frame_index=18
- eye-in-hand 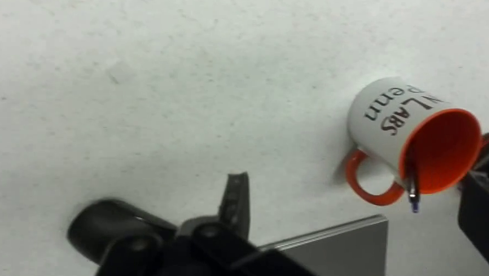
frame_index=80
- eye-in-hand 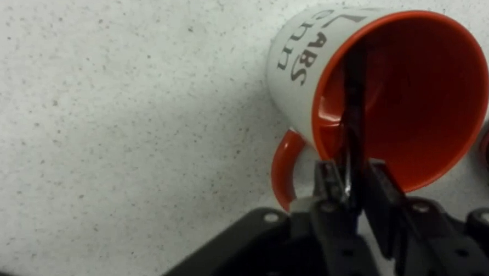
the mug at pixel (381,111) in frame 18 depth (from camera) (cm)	36.8
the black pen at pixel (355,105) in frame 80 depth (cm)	19.1
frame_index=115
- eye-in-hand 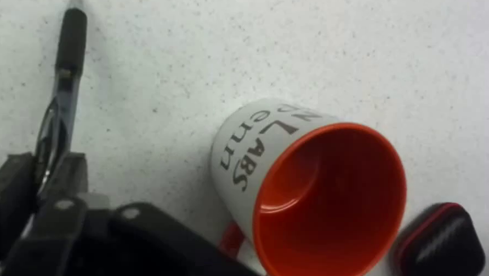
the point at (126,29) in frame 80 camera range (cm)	23.6
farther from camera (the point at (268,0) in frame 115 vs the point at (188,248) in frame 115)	point at (268,0) in frame 115
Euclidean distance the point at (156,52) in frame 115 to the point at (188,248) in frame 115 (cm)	16.8
